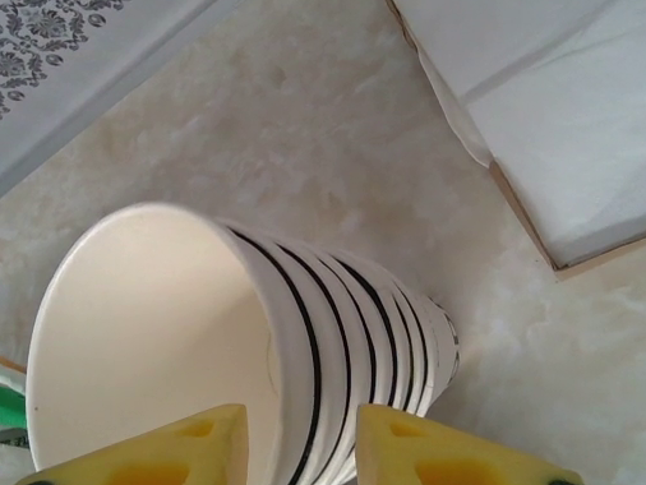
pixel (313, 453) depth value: 11.5 centimeters
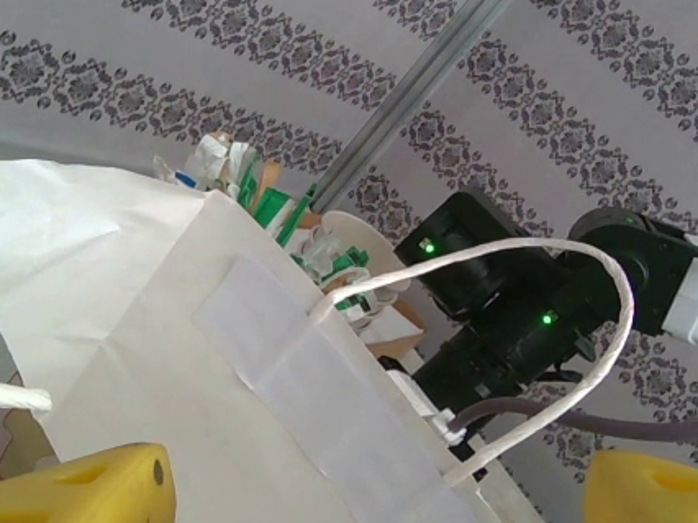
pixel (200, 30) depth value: 70.1 centimeters
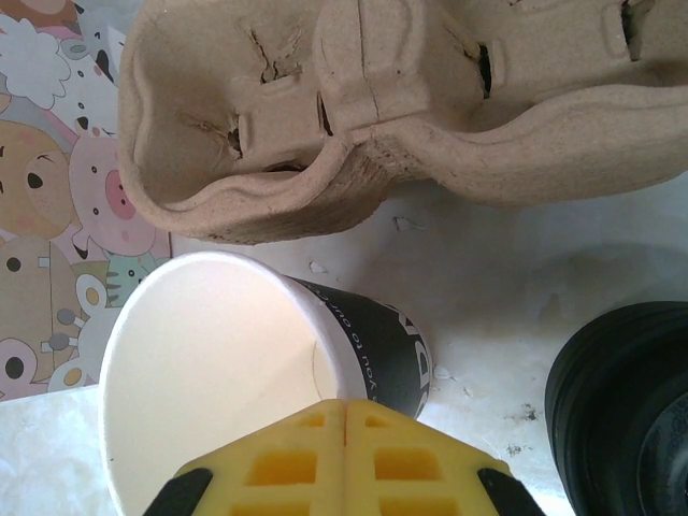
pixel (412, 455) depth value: 7.1 centimeters
